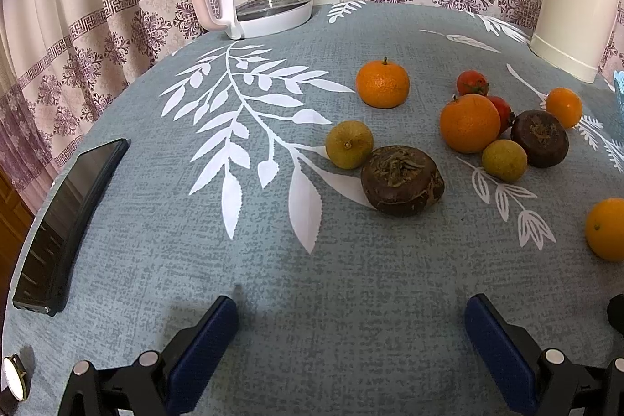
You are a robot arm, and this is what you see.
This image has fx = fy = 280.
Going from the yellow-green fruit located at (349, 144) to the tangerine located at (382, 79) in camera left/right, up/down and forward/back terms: 23mm to the right, 58mm up and 33mm forward.
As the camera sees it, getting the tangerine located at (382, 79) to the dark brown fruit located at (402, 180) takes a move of 1mm to the right, 80mm down and 52mm back.
